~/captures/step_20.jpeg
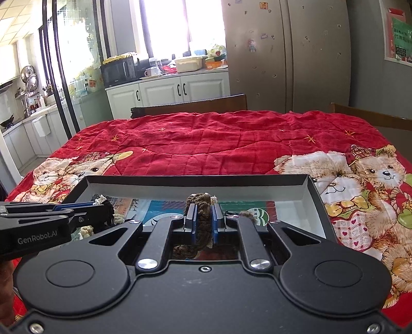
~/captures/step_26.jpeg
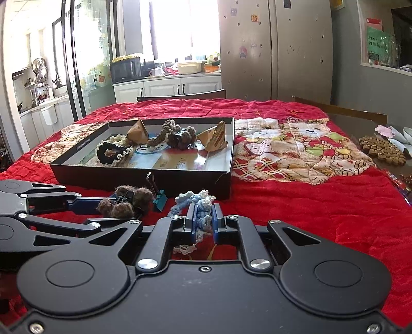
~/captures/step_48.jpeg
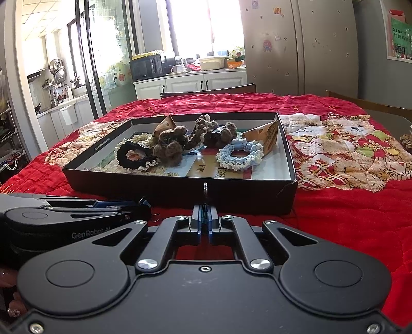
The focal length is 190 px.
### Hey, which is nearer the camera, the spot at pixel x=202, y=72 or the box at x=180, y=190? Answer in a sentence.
The closer one is the box at x=180, y=190.

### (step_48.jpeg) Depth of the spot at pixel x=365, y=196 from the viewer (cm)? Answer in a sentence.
It's roughly 16.5 cm from the lens.

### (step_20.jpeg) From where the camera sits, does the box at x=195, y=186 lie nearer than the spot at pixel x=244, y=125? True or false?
true

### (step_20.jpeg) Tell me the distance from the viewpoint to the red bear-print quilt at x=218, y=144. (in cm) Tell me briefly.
Depth: 37.2 cm.

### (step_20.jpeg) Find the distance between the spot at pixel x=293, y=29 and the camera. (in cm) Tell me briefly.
92.4 cm or so.

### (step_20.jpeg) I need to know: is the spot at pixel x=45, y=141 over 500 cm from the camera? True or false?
false

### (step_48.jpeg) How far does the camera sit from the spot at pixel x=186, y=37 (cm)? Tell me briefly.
204.0 cm, roughly.

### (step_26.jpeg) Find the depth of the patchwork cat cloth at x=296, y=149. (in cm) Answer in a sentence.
It's 33.9 cm away.

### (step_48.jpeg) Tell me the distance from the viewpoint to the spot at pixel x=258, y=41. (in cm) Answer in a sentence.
It's 116.1 cm away.

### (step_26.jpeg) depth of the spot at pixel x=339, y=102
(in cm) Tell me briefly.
120.3 cm from the camera.

